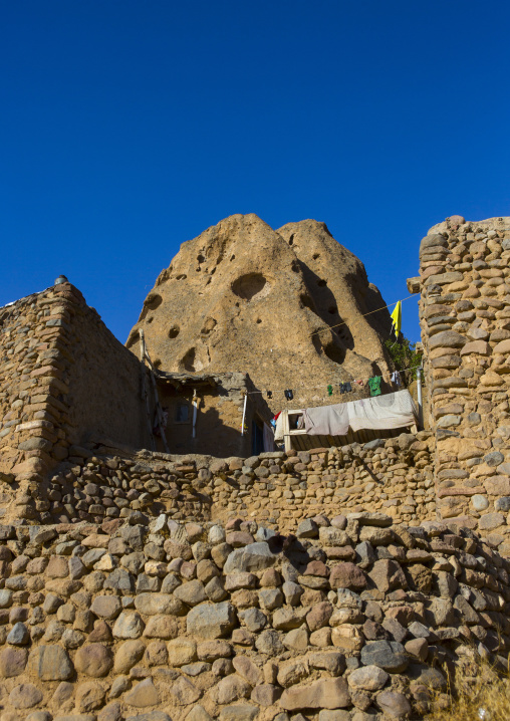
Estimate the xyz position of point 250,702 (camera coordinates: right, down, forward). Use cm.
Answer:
(-3, 192, 324)

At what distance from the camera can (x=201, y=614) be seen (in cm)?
359

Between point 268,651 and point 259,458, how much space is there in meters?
6.21

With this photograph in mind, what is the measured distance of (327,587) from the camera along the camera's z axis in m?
3.64

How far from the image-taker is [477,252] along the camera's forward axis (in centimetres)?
752

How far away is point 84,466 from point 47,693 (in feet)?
17.7

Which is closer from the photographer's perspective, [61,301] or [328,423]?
[61,301]

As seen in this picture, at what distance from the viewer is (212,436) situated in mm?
14586

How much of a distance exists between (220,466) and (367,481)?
249 cm

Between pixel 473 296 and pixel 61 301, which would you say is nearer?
pixel 473 296

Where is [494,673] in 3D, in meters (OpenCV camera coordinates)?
(1.45, 1.89, 3.50)

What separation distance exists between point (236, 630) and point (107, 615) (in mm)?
871

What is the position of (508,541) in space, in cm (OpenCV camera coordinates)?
(256, 183, 583)

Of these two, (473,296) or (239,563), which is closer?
(239,563)

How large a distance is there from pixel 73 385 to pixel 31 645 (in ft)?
19.4

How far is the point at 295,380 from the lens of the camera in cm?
2867

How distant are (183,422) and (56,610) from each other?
10791 millimetres

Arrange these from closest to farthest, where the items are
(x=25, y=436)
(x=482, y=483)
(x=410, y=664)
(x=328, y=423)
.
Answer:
(x=410, y=664) < (x=482, y=483) < (x=25, y=436) < (x=328, y=423)

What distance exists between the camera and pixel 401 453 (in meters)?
8.44

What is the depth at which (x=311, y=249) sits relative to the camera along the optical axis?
126 feet

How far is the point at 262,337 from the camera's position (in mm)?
31328

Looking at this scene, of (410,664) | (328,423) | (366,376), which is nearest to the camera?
(410,664)

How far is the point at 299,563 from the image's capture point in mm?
3773
